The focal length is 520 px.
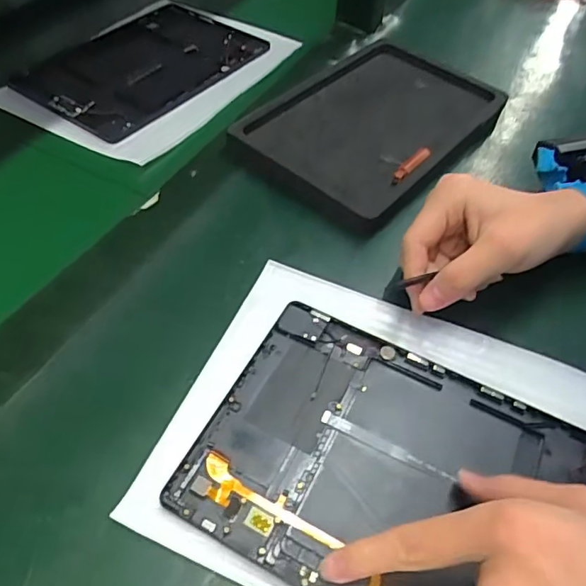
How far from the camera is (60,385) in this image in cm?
31.9

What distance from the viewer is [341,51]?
0.574 meters

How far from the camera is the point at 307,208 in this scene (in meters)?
0.421

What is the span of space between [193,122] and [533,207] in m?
0.319

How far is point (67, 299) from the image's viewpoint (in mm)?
356

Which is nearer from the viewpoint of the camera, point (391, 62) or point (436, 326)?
point (436, 326)

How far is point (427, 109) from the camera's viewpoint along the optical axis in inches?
19.69

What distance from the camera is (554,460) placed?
30.6cm

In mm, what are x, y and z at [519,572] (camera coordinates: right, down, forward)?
(88, 109, 202)

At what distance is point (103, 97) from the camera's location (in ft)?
1.689

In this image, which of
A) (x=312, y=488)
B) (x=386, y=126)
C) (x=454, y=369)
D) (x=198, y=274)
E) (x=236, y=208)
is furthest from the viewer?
(x=386, y=126)

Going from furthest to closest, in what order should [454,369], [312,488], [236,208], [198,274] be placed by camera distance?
[236,208]
[198,274]
[454,369]
[312,488]

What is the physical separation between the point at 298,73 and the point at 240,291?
27.6cm

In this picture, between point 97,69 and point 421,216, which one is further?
point 97,69

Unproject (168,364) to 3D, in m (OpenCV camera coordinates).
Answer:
(-0.080, 0.046, 0.337)

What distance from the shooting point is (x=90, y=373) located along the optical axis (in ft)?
1.075

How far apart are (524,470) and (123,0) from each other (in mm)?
711

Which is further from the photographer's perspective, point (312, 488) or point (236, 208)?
point (236, 208)

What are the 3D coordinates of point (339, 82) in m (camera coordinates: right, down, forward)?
(0.045, -0.205, 0.512)

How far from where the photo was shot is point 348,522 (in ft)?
0.918

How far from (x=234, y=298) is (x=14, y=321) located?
14.6cm

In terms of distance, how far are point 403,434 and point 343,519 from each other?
6.4cm

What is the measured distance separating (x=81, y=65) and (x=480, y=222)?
1.461 ft
